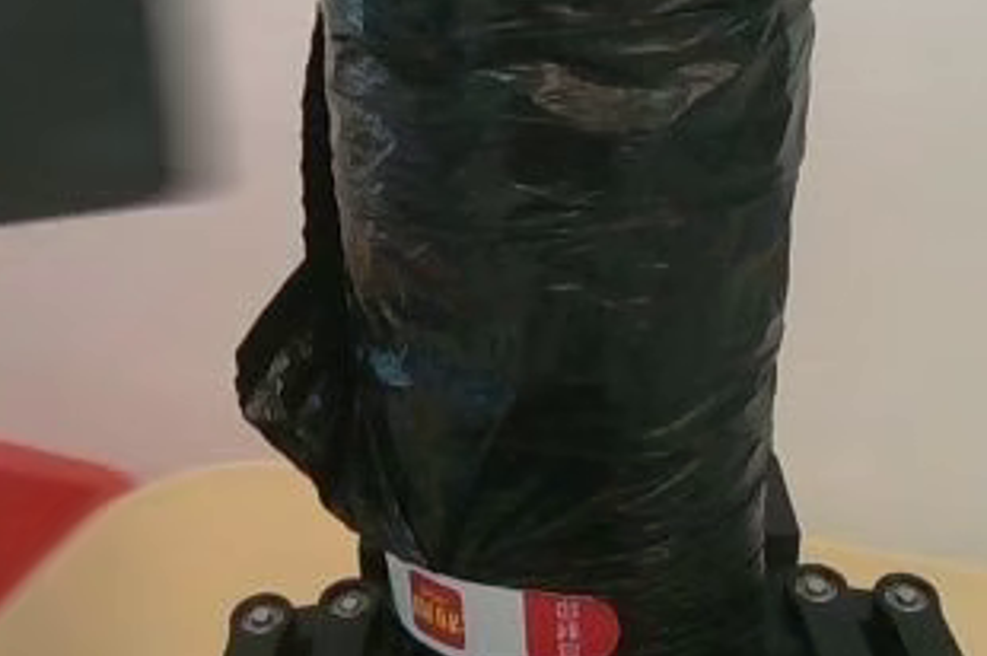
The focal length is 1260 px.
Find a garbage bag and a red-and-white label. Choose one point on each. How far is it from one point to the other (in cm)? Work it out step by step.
Garbage bag: pixel (549, 151), depth: about 10.7 cm
Red-and-white label: pixel (501, 625), depth: about 12.8 cm
Difference in the image plane: about 4.7 cm
Depth difference = 12.8 - 10.7 = 2.1 cm
Straight-line distance = sqrt(difference in the image plane^2 + depth difference^2) = sqrt(4.7^2 + 2.1^2) = 5.1 cm
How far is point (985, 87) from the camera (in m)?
0.366
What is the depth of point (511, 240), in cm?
11.0
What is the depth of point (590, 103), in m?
0.105
